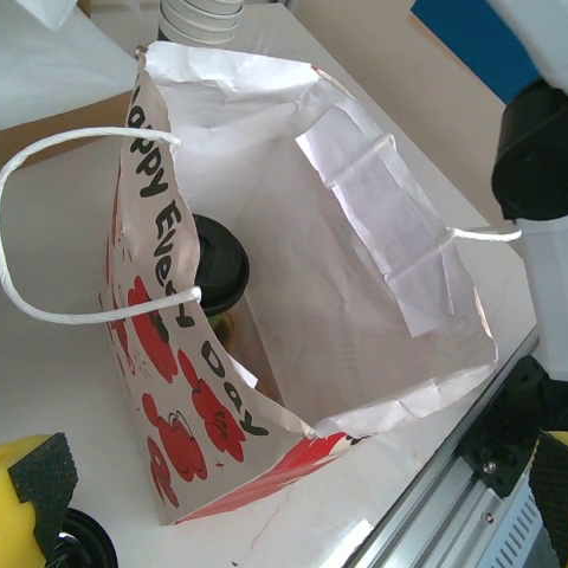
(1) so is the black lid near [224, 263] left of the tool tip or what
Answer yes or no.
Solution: yes
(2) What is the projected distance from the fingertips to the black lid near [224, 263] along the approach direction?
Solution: The black lid near [224, 263] is 24.2 cm ahead.
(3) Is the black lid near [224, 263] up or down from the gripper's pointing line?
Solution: Shift down.
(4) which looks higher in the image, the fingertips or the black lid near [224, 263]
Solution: The black lid near [224, 263] is higher in the image.
